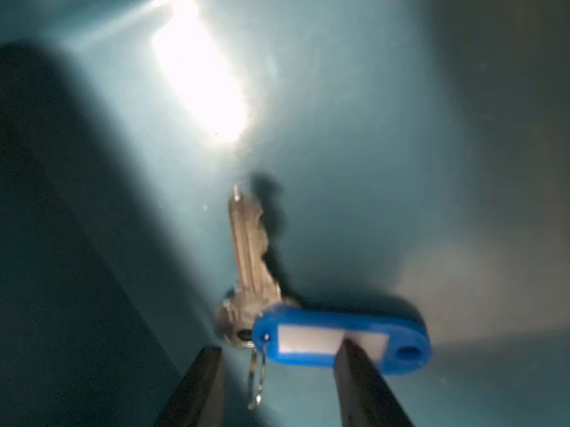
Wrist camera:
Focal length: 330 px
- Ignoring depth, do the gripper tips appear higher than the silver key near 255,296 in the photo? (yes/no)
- no
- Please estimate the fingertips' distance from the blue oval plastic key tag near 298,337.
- 8 mm
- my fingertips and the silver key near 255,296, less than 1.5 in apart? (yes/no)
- yes
